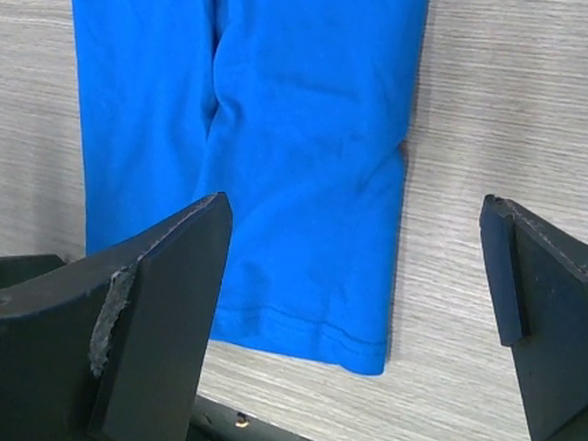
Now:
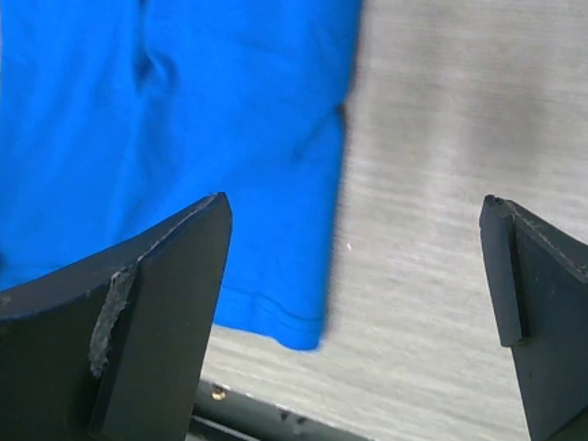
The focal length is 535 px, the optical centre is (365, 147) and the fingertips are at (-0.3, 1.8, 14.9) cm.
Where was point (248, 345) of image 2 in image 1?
[277, 374]
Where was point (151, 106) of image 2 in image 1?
[220, 145]
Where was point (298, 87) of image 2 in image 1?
[356, 129]
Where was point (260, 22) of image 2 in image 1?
[323, 67]
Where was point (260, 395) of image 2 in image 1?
[284, 424]
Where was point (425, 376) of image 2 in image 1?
[444, 409]
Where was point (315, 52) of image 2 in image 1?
[377, 95]
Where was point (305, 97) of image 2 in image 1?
[362, 138]
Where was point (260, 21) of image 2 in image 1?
[323, 66]
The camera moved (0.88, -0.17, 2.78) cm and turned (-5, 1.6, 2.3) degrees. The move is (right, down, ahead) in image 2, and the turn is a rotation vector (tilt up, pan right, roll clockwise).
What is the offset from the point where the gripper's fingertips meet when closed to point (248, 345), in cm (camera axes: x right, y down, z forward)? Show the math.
In image 1: (277, 374)
Lens distortion: small
Without the rotation = (277, 374) rotated by (5, -1.6, -2.3) degrees = (273, 325)
Disparity in x = 273 − 248 = 25 px
Pixels from centre = 273 − 365 = -92 px
Depth = (focal length × move right − pixels from centre × move ahead) / disparity = (535 × 0.88 − (-92) × 2.78) / 25 = (470.8 − (-255.76)) / 25 = 726.56 / 25 = 29.1 cm
Right of the camera = (x − centre x) × depth / focal length = (248 − 365) × 29.1 / 535 = -6.4 cm
Down from the camera = (y − centre y) × depth / focal length = (345 − 147) × 29.1 / 535 = 10.8 cm
From the fingertips = (right, down, depth) − fingertips = (-6.4, 10.8, 29.1) − (-0.3, 1.8, 14.9) = (-6.1, 9.0, 14.2) cm
Would closing now pinch that exact spot? no
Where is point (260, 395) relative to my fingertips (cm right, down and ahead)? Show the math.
In image 1: (284, 424)
Lens distortion: small
Without the rotation = (284, 424) rotated by (5, -1.6, -2.3) degrees = (282, 371)
Disparity in y = 371 − 395 = -24 px
Pixels from centre = 371 − 147 = 224 px
Depth = (focal length × move down − pixels from centre × move ahead) / disparity = (535 × (-0.17) − 224 × 2.78) / (-24) = (-90.95 − 622.72) / (-24) = -713.67 / (-24) = 29.7 cm
Right of the camera = (x − centre x) × depth / focal length = (260 − 365) × 29.7 / 535 = -5.8 cm
Down from the camera = (y − centre y) × depth / focal length = (395 − 147) × 29.7 / 535 = 13.8 cm
From the fingertips = (right, down, depth) − fingertips = (-5.8, 13.8, 29.7) − (-0.3, 1.8, 14.9) = (-5.5, 12.0, 14.8) cm
Would closing now pinch that exact spot? no
